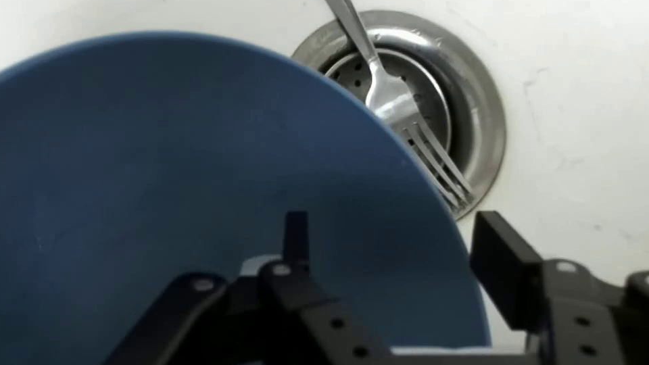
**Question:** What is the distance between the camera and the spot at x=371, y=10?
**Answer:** about 9.8 inches

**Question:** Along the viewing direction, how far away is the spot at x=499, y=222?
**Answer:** about 6.0 inches

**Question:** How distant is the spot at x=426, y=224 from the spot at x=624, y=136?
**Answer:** about 5.2 inches

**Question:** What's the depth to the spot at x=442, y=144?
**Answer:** about 9.7 inches

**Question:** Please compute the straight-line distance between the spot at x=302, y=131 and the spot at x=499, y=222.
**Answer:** about 2.8 inches

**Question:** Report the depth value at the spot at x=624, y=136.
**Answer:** about 9.8 inches

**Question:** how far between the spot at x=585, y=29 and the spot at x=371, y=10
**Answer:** about 4.3 inches

